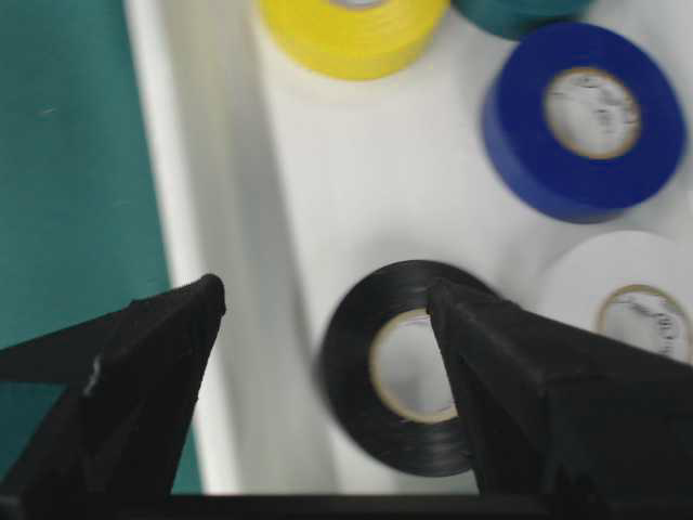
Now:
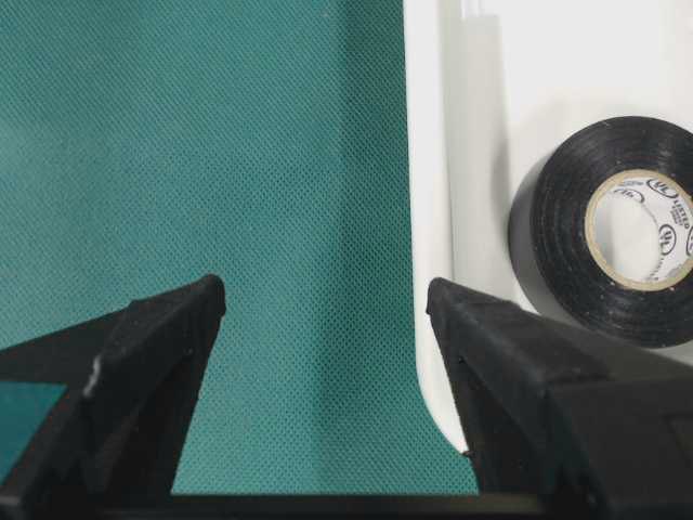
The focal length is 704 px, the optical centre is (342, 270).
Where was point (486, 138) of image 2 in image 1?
[286, 288]
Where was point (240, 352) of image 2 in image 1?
out of view
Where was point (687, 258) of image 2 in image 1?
hidden
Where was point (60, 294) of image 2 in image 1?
out of view
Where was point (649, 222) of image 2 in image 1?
hidden
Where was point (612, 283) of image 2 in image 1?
[402, 421]
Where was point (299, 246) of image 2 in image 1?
hidden
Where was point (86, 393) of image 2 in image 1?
on the gripper
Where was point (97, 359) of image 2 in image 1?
on the gripper
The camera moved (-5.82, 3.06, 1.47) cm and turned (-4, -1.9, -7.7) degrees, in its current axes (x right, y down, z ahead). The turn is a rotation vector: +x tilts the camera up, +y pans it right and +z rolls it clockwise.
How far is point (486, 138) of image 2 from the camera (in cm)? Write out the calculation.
Match in image 1: (286, 288)
Lens distortion: small
Corrected for the turn = (286, 288) rotated by (4, 1.9, 7.7) degrees = (311, 233)
Parallax in x = 311 - 486 = -175 px
Pixels from centre = 311 - 342 = -31 px
Depth = (focal length * move right - pixels from centre * move ahead) / parallax = (704 * (-5.82) - (-31) * 1.47) / (-175) = (-4097.28 - (-45.57)) / (-175) = -4051.71 / (-175) = 23.2 cm
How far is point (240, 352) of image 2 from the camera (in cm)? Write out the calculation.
Match in image 1: out of view, so can't triangulate
Depth ~ 21.4 cm
